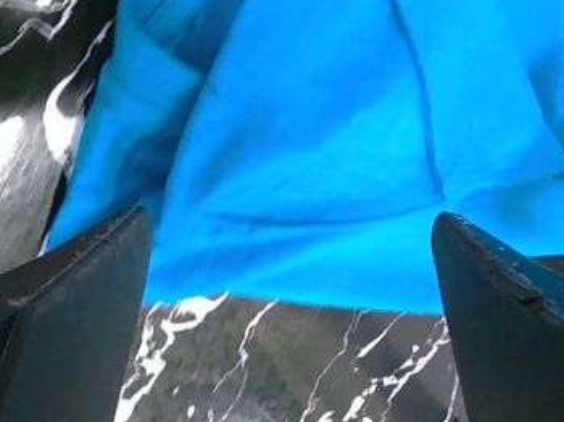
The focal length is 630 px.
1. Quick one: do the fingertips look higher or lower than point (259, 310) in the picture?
higher
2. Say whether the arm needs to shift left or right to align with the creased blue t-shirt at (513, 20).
right
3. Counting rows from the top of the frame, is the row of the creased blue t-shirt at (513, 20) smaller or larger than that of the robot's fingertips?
smaller
